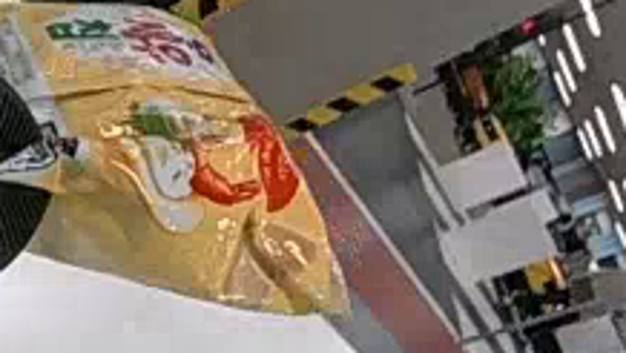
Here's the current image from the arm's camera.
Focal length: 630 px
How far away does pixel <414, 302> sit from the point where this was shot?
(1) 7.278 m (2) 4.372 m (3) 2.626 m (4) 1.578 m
(2)
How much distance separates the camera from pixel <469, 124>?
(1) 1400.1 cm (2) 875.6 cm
(2)
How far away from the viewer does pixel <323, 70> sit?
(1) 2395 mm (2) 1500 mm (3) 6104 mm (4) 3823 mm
(1)
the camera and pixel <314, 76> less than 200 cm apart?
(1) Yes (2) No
(2)
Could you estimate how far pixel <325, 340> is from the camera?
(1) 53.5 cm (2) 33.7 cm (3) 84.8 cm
(3)
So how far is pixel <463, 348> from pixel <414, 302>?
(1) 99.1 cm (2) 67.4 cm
(2)
